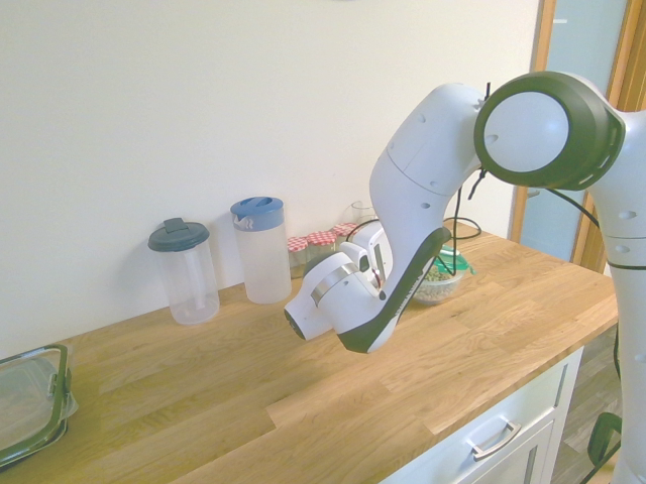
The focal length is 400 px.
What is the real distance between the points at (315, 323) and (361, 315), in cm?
11.8
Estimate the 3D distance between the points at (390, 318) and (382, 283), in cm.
23.3
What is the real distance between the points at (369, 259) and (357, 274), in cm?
10.9
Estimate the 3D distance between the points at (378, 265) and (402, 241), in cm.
28.4
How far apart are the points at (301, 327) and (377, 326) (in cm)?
15.4
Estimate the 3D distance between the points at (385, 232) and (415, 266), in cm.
6.0
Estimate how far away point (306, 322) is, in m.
0.696
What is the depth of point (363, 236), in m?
0.773
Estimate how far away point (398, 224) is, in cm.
51.0
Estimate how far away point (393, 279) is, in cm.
55.8
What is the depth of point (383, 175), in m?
0.497
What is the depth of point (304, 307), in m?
0.687
